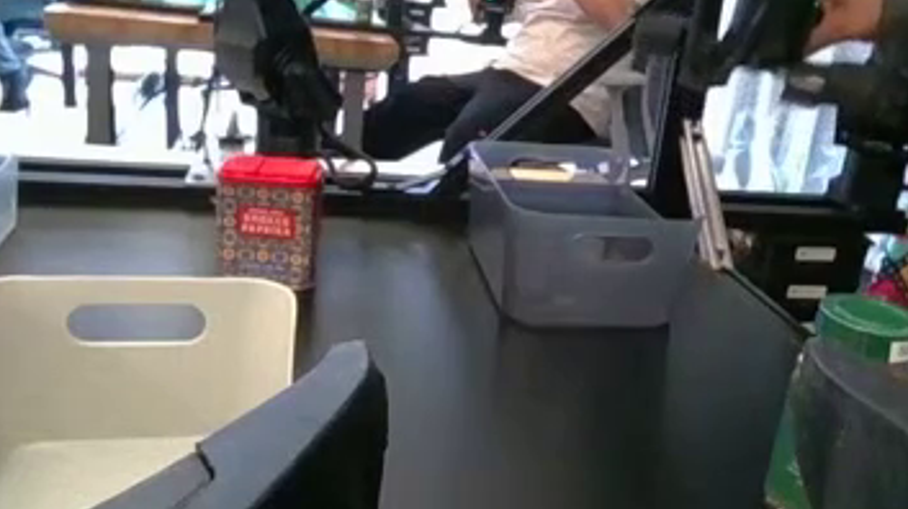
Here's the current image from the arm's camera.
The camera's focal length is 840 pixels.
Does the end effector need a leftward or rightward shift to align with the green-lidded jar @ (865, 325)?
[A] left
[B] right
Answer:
B
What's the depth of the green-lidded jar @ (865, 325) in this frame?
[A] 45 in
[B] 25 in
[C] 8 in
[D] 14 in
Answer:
D
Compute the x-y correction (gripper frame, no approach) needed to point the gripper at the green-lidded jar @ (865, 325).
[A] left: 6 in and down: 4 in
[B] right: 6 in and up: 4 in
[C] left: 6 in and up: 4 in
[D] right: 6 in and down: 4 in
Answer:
D
